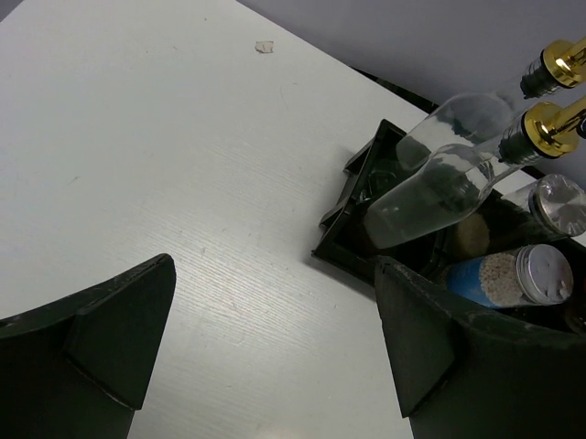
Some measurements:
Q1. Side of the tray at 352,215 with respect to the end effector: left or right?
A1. right

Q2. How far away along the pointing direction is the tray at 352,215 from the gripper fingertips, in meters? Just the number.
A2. 0.167

